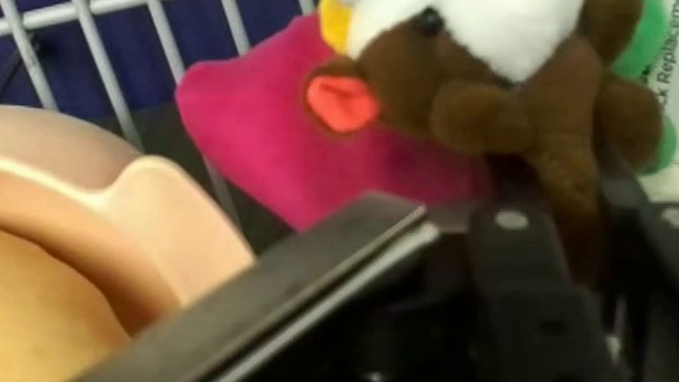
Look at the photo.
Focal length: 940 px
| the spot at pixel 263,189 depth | 21.6 cm |
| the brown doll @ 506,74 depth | 16.4 cm |
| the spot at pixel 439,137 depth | 16.2 cm |
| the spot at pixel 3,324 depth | 23.8 cm |
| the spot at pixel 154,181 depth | 21.3 cm |
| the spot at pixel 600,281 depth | 14.1 cm |
